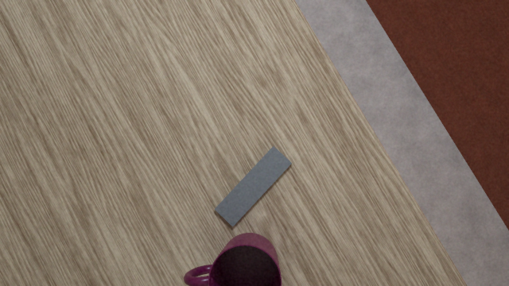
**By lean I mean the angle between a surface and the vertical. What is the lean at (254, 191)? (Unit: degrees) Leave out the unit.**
90

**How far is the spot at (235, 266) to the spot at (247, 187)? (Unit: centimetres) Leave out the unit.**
9.6

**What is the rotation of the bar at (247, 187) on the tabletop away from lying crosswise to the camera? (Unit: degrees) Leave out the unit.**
47

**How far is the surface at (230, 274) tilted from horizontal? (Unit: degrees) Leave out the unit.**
0

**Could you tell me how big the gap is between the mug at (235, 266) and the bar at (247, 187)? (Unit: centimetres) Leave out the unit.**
1.2

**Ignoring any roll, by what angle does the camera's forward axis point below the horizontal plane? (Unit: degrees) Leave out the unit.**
85

